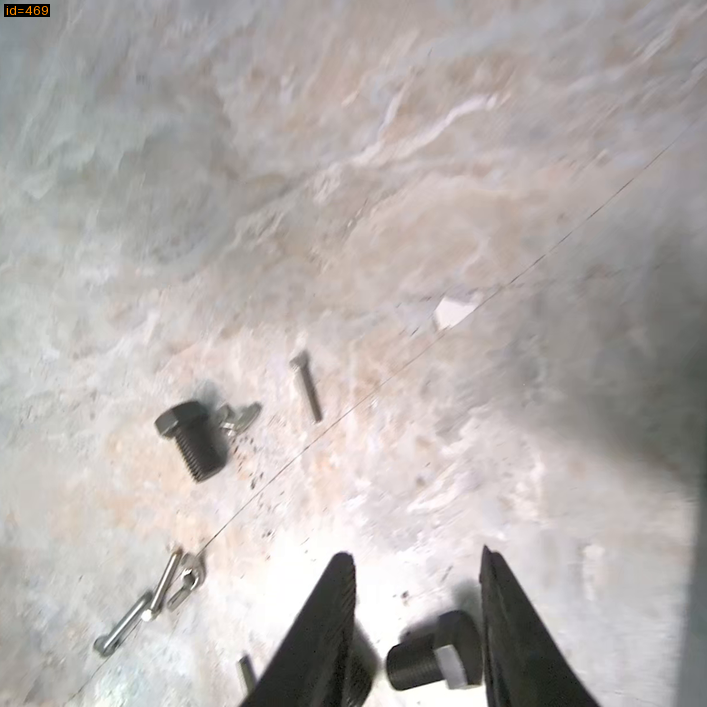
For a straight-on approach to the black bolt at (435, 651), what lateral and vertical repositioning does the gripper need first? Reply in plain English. Just 1.3 centimeters right and 9.2 centimeters down.
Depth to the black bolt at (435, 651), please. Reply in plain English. 16.7 centimeters.
